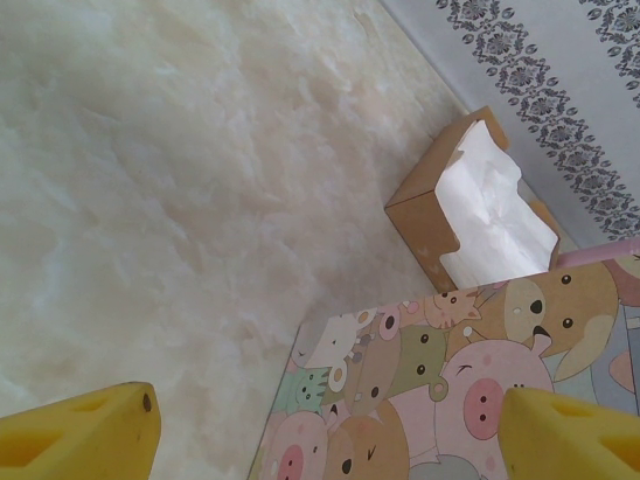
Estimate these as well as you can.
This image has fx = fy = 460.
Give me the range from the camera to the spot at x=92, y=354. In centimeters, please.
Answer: About 24.7 cm.
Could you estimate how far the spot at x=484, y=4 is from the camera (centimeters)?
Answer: 56.1 cm from the camera.
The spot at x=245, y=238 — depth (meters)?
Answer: I'd say 0.333 m.
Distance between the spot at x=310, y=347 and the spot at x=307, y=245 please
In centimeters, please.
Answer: Just about 8.7 cm.
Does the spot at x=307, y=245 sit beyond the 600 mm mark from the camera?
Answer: No.
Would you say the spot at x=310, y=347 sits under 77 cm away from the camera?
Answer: Yes.
